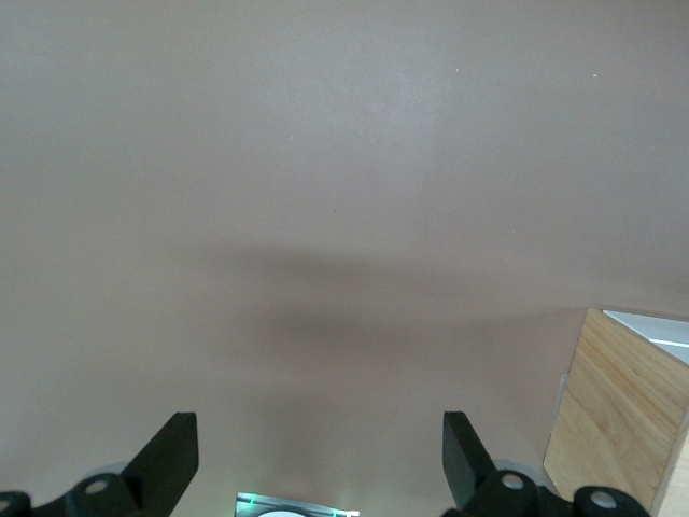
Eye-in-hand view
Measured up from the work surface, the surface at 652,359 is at 12.5 cm.
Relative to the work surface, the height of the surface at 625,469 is 14.1 cm.
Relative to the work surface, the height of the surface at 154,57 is 0.0 cm.
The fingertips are 39.5 cm off the work surface.
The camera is 53.9 cm above the work surface.
